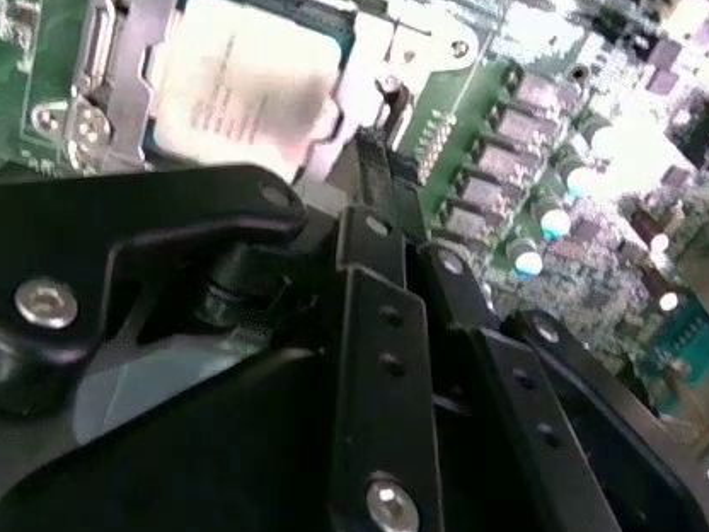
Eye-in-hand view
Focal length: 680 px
the spot at pixel column 392, row 200 further than 3 in from cam
Yes or no?

Yes

Determine whether the spot at pixel column 338, row 473 is positioned at a distance of less than 1.8 in from the camera. Yes or no?

No

From this vantage point, how far off is the spot at pixel column 500, row 127?

6.8 in

Which of the spot at pixel column 549, row 495 and the spot at pixel column 380, row 65 is at the front, depth-wise?

The spot at pixel column 549, row 495

Say the depth of the spot at pixel column 425, row 396.

3.2 in

